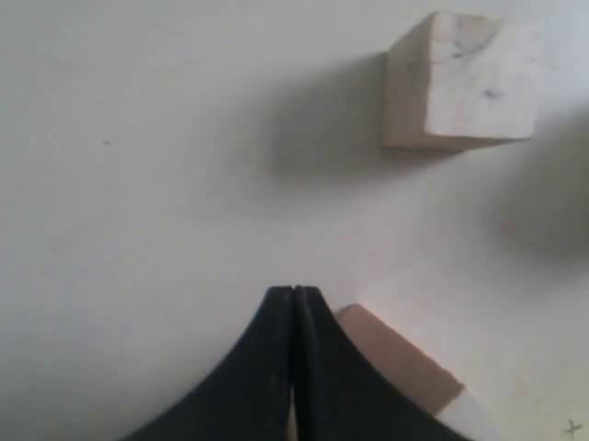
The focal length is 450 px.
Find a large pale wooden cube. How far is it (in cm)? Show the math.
Location: (465, 73)
Endpoints: (385, 77), (541, 86)
Span in the image = sqrt((541 - 385)^2 + (86 - 77)^2) = 156 px
Real span: about 5.0 cm
Distance = focal length * real span / span in the image = 450 * 5.0 / 156 = 14.4 cm
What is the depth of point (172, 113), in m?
0.160
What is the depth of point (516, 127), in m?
0.140
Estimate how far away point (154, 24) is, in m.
0.159
